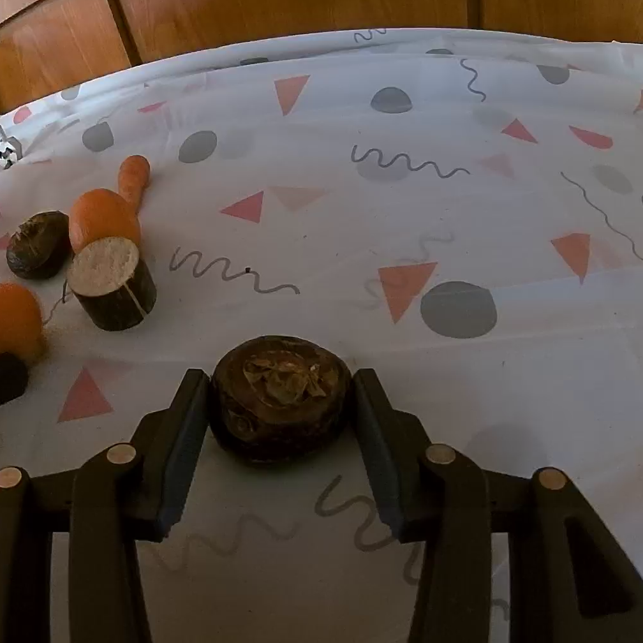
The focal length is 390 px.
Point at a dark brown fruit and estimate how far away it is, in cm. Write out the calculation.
Pixel: (279, 391)
Edge pixels: (208, 393), (345, 408)
Apparent size = sqrt((345 - 208)^2 + (408 - 393)^2) = 138 px
True size: about 4.0 cm
Distance from the camera = focal length * true size / apparent size = 390 * 4.0 / 138 = 11.3 cm
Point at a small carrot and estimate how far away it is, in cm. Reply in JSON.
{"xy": [133, 175], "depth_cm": 23.2}
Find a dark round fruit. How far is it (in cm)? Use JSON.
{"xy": [37, 251], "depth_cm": 18.7}
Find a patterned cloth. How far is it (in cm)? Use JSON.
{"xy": [541, 233], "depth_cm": 15.2}
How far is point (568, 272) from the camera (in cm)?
13.5
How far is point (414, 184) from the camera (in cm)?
19.2
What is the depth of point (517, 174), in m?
0.18
